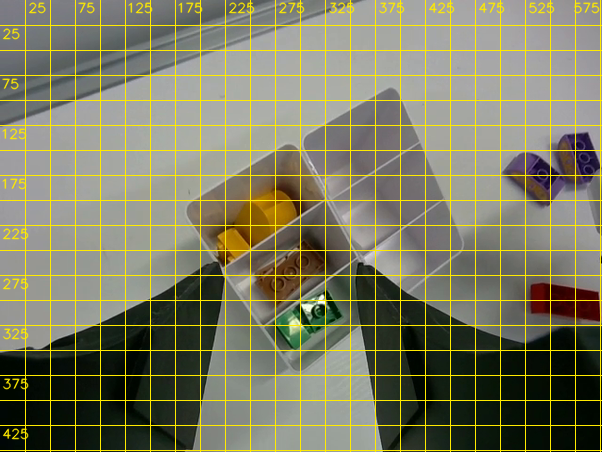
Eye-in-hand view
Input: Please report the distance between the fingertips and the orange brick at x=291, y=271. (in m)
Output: I'd put it at 0.209 metres.
